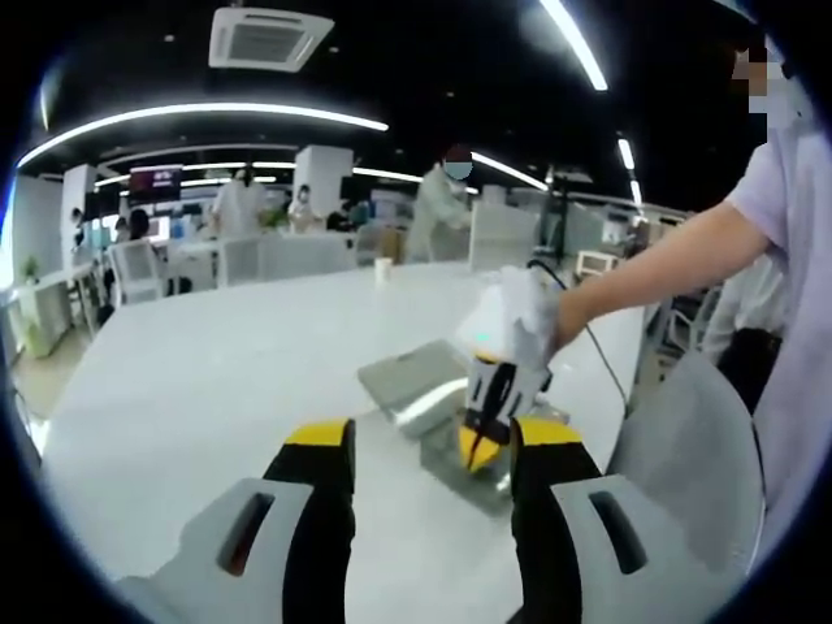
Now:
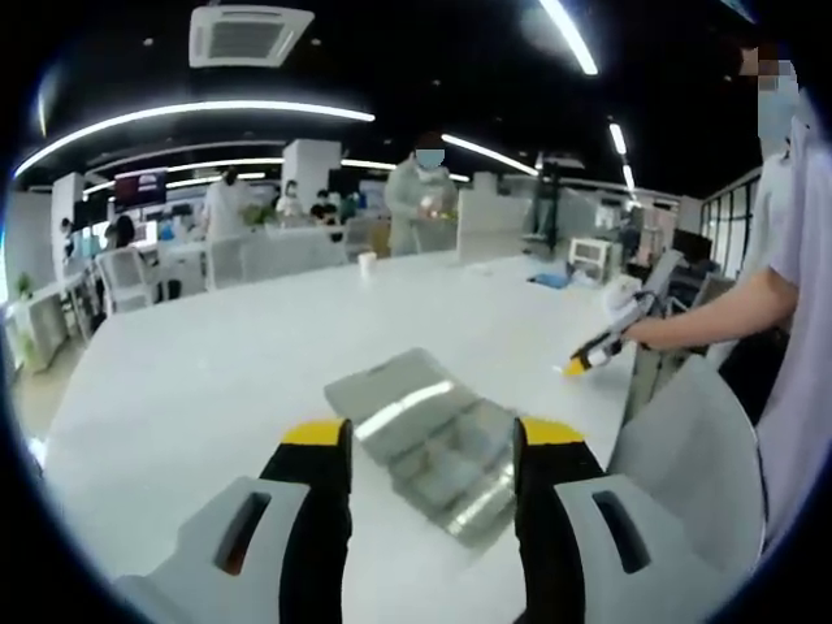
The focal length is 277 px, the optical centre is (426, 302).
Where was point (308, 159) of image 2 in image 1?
[321, 165]
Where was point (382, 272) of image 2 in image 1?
[397, 277]
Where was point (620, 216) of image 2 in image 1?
[627, 231]
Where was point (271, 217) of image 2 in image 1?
[284, 221]
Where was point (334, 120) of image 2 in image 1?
[348, 128]
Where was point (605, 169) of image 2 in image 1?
[613, 184]
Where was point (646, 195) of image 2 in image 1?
[653, 211]
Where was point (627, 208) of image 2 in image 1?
[634, 223]
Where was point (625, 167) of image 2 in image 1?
[633, 182]
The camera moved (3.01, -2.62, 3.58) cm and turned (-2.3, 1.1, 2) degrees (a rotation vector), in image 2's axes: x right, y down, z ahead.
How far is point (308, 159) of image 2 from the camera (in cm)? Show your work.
Match in image 1: (321, 165)
Lens distortion: too large to triangulate
Depth: about 471.3 cm
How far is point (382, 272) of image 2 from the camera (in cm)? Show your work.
Match in image 1: (397, 277)
Lens distortion: small
Corrected for the turn = (397, 277) rotated by (2.3, -1.1, -2) degrees = (390, 267)
Parallax in x = 390 - 382 = 8 px, too small to triangulate
Depth: about 117.1 cm
